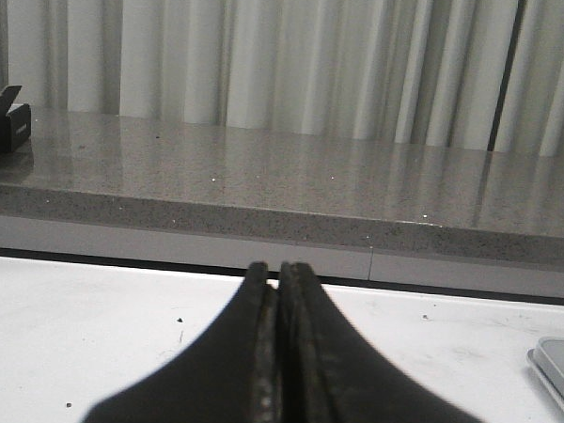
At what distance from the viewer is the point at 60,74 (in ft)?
3.70

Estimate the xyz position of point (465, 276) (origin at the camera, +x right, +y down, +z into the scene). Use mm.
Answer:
(240, 85, 608)

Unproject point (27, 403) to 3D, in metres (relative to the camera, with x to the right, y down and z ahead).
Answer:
(-0.198, 0.150, 0.370)

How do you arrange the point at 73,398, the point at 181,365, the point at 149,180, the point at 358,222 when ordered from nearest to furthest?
the point at 181,365, the point at 73,398, the point at 358,222, the point at 149,180

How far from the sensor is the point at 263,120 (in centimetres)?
115.0

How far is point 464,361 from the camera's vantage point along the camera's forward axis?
18.74 inches

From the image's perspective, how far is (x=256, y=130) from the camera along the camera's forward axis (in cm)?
115.1

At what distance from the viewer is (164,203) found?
0.58 meters

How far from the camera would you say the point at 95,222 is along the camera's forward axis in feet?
1.95

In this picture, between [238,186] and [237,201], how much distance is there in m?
0.07

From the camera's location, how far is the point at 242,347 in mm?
78

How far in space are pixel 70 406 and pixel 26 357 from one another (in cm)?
7.9

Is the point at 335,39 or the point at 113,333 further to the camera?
the point at 335,39

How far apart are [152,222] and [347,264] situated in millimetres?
257

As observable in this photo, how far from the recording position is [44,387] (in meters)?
0.39

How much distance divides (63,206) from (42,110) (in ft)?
2.19

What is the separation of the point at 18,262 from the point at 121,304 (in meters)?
0.17

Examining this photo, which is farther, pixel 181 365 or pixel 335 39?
pixel 335 39

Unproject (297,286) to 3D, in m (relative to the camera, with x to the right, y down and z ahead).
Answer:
(0.004, 0.017, 0.108)

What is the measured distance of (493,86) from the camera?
3.382 feet

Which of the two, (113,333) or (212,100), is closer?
(113,333)

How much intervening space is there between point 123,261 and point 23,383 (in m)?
0.24

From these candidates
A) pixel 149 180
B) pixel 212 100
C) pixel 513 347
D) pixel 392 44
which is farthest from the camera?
pixel 212 100
